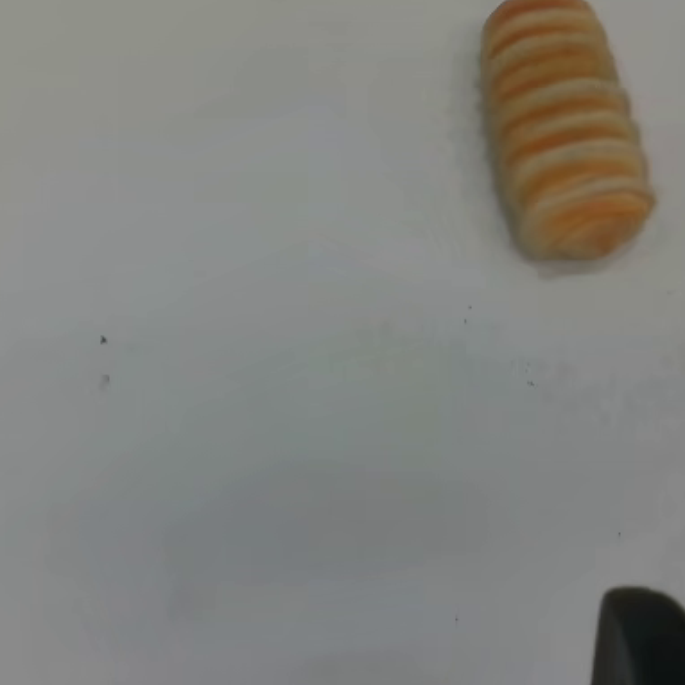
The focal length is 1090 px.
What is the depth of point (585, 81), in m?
0.495
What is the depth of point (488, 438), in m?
0.465
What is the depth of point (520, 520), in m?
0.448
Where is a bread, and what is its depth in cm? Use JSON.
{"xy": [565, 135], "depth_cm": 48.5}
